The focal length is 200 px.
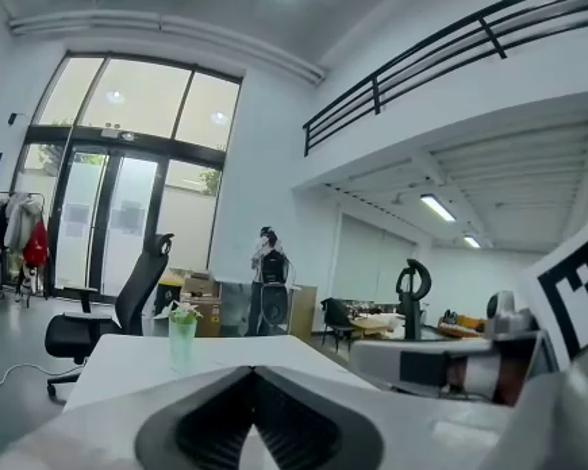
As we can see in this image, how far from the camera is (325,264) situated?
371.5 cm

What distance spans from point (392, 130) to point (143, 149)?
326.6 centimetres

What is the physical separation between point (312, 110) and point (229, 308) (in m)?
3.783

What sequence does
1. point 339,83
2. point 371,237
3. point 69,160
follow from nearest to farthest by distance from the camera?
point 69,160 < point 339,83 < point 371,237

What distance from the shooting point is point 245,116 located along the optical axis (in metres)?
3.102

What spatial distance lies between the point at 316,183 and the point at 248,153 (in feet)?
3.820

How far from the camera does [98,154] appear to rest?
2.109 metres

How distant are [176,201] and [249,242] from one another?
1292 mm

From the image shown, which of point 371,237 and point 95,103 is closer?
point 95,103

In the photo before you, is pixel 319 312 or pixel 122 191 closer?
pixel 122 191

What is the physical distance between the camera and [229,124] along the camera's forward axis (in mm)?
3194

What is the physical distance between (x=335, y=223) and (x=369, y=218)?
0.933 m

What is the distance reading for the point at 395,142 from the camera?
202.6 cm

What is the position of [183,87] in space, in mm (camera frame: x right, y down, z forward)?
(-1723, -2621, 2805)

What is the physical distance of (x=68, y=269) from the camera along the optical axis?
179.7 cm

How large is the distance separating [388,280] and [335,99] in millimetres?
3872

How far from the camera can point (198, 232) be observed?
290.2 centimetres

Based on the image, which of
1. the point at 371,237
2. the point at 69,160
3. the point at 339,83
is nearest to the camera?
the point at 69,160

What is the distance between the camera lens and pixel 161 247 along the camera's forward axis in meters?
1.099

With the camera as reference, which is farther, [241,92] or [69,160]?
[241,92]

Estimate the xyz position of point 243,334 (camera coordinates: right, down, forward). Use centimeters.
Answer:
(-63.1, 133.3, 246.8)

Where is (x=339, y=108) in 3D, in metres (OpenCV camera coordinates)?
(0.728, -1.845, 2.865)

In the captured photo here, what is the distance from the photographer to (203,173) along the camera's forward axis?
9.772ft
